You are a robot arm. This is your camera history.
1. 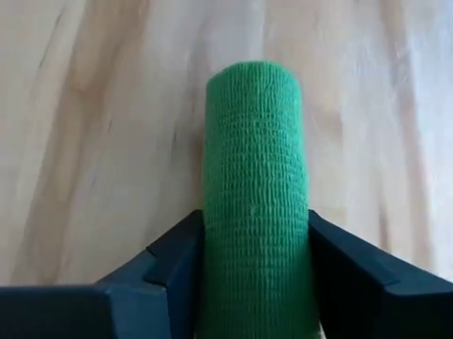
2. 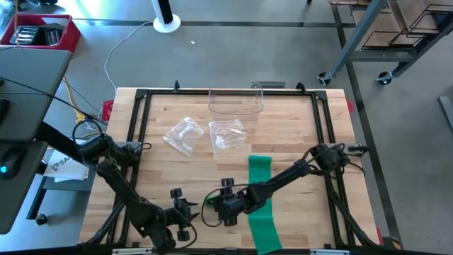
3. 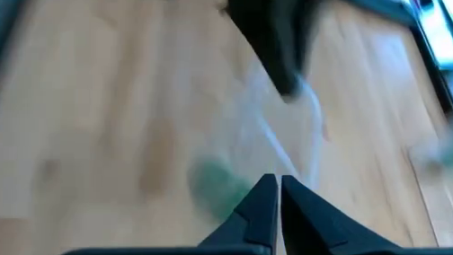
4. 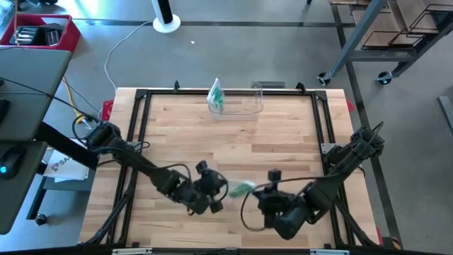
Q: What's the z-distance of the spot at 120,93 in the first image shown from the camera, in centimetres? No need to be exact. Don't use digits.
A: Fourteen centimetres
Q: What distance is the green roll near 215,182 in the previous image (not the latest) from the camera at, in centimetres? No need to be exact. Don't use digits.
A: Thirty-four centimetres
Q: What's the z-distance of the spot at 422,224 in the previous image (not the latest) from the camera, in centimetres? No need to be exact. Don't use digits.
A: Forty-one centimetres
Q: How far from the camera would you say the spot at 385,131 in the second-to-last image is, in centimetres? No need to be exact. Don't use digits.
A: Forty-eight centimetres
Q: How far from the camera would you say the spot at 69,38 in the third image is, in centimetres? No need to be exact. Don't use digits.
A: Thirty-seven centimetres
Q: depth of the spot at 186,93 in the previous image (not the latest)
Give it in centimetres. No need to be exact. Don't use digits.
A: Thirty-eight centimetres
